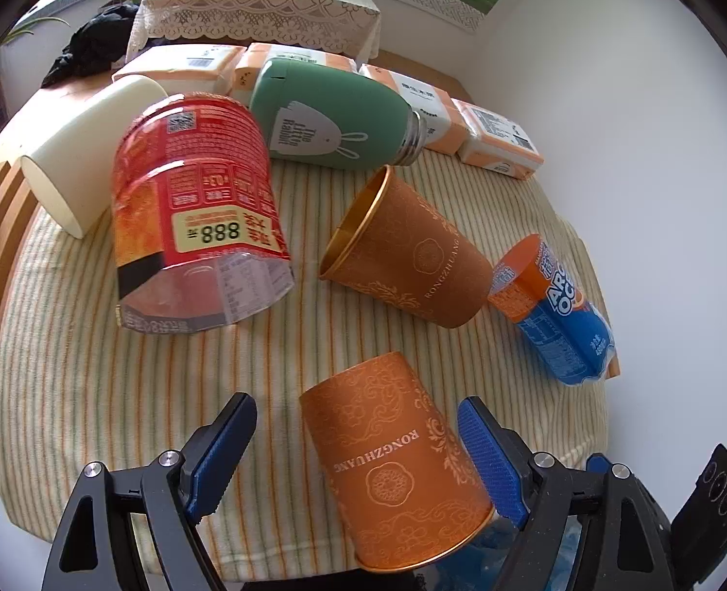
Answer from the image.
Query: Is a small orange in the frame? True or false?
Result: False.
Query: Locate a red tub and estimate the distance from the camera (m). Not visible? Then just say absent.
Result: 197,211, 0.085 m
